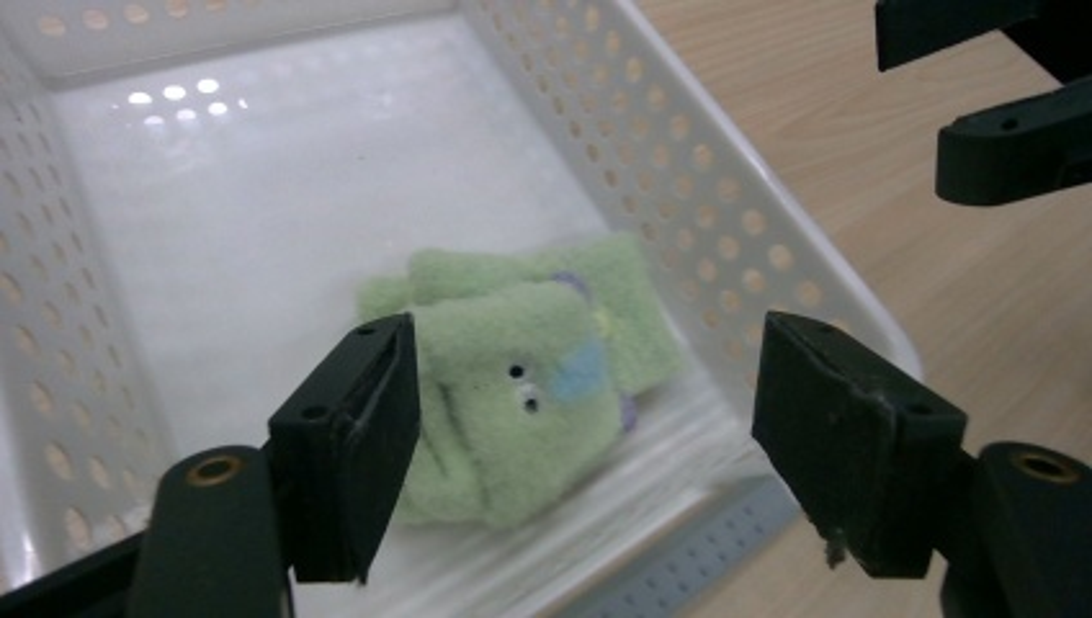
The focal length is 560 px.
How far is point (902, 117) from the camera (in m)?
0.349
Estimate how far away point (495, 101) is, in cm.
28.2
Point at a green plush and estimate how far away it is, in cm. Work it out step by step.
Location: (521, 405)
Edge pixels: (505, 526), (518, 285)
Span in the image = sqrt((518 - 505)^2 + (526 - 285)^2) = 241 px
Real span ≈ 7.2 cm
Depth = focal length * real span / span in the image = 560 * 7.2 / 241 = 16.7 cm
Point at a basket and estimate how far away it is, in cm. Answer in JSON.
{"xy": [256, 145], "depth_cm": 24.1}
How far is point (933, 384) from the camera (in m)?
0.264
